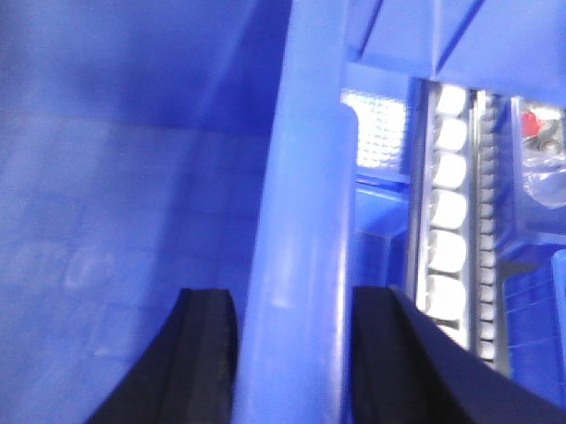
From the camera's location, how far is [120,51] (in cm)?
24.9

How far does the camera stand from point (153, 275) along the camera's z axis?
26.9cm

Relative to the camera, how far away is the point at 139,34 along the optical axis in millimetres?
235

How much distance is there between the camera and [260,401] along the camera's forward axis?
0.092m

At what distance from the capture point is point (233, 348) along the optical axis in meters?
0.102

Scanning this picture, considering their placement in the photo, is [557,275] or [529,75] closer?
[529,75]

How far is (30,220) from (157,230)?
0.078 metres

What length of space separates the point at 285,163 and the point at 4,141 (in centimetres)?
27.1

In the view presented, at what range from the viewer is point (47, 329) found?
0.840 feet

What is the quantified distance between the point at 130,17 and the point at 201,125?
0.089 metres

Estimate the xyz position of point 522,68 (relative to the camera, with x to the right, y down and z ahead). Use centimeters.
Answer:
(18.5, -11.2, 35.4)

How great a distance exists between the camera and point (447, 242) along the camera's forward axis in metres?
0.342

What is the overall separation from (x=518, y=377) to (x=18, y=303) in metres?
0.809

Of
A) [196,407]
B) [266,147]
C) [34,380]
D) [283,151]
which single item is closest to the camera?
[196,407]

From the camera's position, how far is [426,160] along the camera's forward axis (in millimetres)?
375

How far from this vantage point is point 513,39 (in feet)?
1.085

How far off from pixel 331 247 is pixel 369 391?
0.099 feet

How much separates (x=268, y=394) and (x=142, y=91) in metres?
0.234

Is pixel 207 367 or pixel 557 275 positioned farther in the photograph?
pixel 557 275

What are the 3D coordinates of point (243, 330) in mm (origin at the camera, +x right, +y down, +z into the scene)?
(-9, 26, 104)

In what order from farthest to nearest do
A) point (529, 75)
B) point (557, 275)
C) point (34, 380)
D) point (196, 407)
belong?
point (557, 275), point (529, 75), point (34, 380), point (196, 407)

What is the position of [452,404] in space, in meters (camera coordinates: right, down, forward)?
(0.025, 0.029, 0.070)

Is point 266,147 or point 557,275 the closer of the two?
point 266,147
